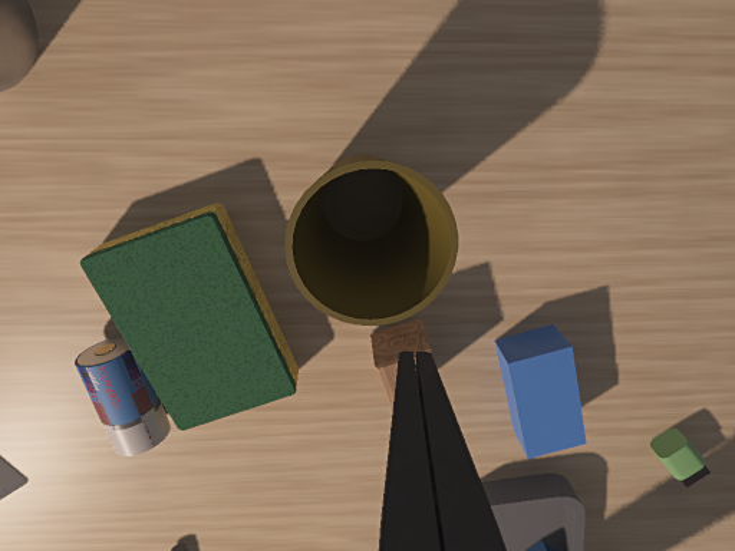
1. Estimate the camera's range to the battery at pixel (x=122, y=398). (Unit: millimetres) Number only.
290
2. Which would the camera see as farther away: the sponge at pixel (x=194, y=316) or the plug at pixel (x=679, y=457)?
plug
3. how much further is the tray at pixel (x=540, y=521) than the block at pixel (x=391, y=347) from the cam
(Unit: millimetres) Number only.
85
